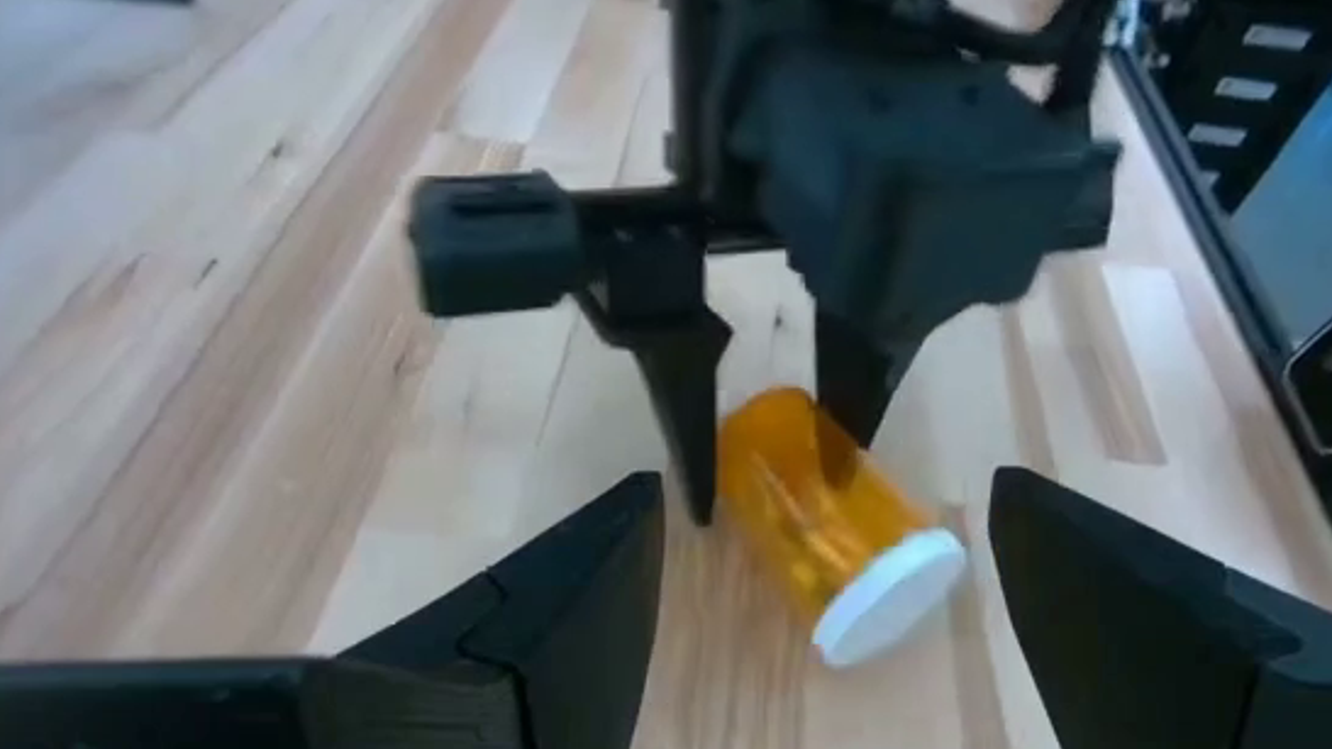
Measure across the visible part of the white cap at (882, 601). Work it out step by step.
Actual size ≈ 4.4 cm
Opposite edges: (823, 655), (954, 539)
Apparent size = √((954 − 823)² + (655 − 539)²) = 175 px
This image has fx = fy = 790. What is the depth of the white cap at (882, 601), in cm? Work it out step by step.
Distance = focal length × actual size / apparent size = 790 × 4.4 / 175 = 19.9 cm
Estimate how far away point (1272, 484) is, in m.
0.285
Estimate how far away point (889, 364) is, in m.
0.226
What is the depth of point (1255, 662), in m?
0.058
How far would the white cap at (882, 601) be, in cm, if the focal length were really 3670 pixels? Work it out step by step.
Distance = focal length × actual size / apparent size = 3670 × 4.4 / 175 = 92.3 cm
